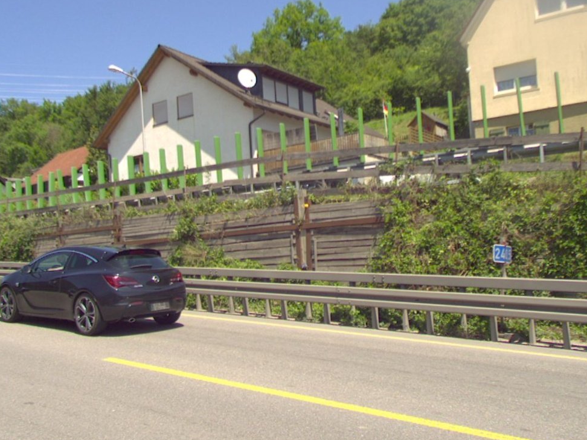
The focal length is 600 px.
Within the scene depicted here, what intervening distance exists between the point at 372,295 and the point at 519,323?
2.28 meters

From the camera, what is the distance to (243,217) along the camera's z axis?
13.7m

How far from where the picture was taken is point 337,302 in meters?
10.5

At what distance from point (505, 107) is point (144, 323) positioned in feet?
69.3

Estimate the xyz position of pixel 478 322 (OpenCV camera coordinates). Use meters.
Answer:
(2.77, 1.50, 9.23)

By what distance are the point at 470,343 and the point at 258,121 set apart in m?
23.4

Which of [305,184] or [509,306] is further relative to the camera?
[305,184]

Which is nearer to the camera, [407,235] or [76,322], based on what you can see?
[76,322]

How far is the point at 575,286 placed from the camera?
27.5ft

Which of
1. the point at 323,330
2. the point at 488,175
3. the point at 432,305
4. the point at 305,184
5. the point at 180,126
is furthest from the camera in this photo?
the point at 180,126

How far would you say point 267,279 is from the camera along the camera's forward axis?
11.8 meters

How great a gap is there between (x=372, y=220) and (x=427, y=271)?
5.57 feet

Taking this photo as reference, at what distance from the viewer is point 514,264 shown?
30.8ft

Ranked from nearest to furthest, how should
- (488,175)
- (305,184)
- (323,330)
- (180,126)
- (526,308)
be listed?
(526,308), (323,330), (488,175), (305,184), (180,126)

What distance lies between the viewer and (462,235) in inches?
415

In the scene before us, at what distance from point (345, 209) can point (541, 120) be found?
1626 centimetres

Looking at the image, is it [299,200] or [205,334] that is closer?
[205,334]

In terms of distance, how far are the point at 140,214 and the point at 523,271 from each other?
396 inches

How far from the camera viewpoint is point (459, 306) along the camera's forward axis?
920 centimetres

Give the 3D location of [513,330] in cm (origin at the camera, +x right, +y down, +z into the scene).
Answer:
(326, 160, 915)

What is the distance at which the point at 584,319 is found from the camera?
8.15 metres

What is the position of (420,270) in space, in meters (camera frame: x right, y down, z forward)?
(2.14, 0.85, 10.39)

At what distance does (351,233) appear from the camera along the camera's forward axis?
471 inches
